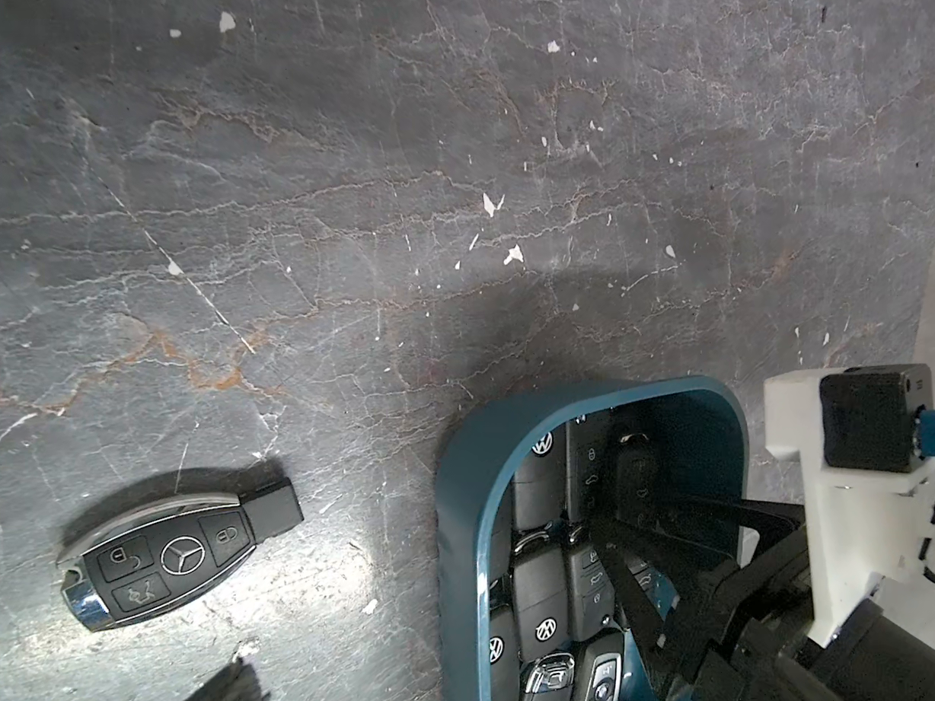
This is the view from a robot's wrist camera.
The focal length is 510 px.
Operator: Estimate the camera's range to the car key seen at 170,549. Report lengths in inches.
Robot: The depth of the car key seen at 170,549 is 6.9in.
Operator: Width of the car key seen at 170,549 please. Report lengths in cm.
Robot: For the car key seen at 170,549, the width is 3.4cm.
